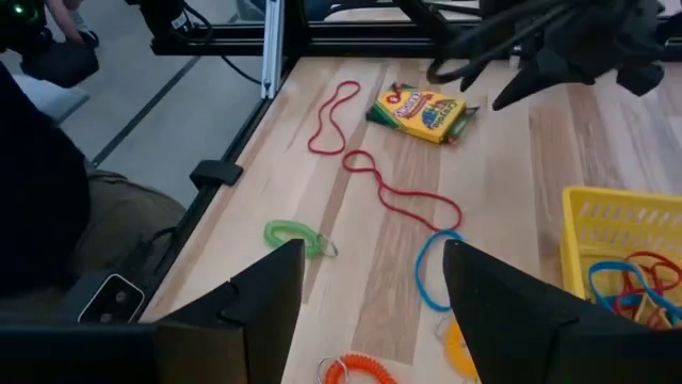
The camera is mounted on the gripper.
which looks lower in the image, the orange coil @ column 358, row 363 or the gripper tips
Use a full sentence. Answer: In the image, the orange coil @ column 358, row 363 appears lower than the gripper tips.
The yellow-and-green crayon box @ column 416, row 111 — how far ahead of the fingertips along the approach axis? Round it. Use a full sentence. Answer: Looking down the gripper's axis, the fingertips are behind the yellow-and-green crayon box @ column 416, row 111 by 12 in.
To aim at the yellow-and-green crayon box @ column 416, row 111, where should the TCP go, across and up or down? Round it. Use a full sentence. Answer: Lining up the fingers on the yellow-and-green crayon box @ column 416, row 111 means moving them 3 in to the right and 0 in up.
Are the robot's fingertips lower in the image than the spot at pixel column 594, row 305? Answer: No.
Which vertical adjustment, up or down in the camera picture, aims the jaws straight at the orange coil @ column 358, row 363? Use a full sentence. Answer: The gripper, to aim squarely at the orange coil @ column 358, row 363, must move in the image down.
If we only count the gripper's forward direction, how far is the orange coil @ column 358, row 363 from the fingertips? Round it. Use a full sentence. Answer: Looking down the gripper's axis, the fingertips are behind the orange coil @ column 358, row 363 by 4 in.
